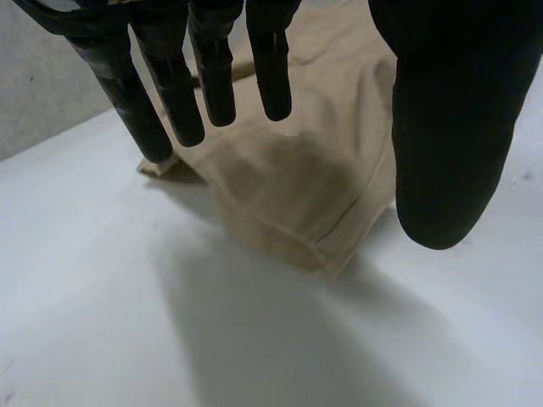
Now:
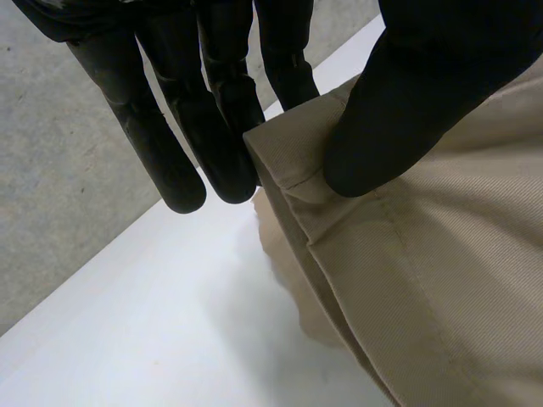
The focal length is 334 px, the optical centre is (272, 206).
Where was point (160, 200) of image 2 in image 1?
[109, 110]
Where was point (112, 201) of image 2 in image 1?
[61, 97]
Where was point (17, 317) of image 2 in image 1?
out of view
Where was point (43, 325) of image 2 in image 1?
out of view
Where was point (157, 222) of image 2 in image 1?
[99, 127]
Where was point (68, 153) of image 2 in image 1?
[21, 37]
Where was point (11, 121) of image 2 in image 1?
out of view
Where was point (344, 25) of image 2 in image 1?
out of view
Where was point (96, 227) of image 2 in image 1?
[40, 118]
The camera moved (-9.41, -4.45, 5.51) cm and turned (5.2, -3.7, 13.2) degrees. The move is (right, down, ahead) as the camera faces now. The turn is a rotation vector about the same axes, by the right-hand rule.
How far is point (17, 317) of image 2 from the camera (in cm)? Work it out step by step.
In image 1: out of view, so can't triangulate
Depth ≈ 54.7 cm
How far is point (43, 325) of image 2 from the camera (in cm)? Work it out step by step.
In image 1: out of view, so can't triangulate
Depth ≈ 50.1 cm
